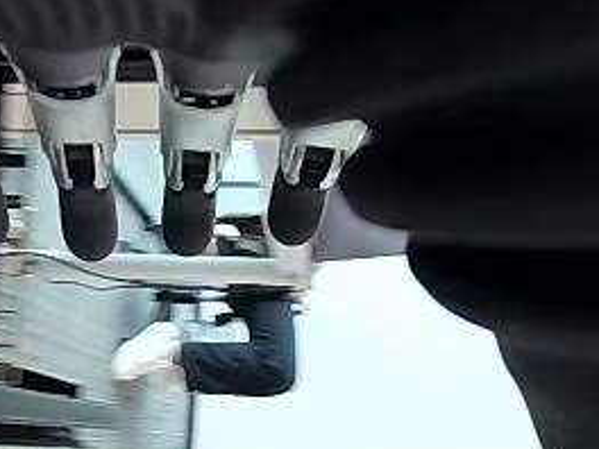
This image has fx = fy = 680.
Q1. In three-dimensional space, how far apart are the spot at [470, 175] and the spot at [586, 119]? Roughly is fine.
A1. About 13 millimeters, straight-line.

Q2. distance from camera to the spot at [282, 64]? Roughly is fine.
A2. Its depth is about 71 millimeters.

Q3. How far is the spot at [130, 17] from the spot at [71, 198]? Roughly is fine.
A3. ~98 millimeters

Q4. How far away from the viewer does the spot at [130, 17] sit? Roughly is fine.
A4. 69 millimeters.

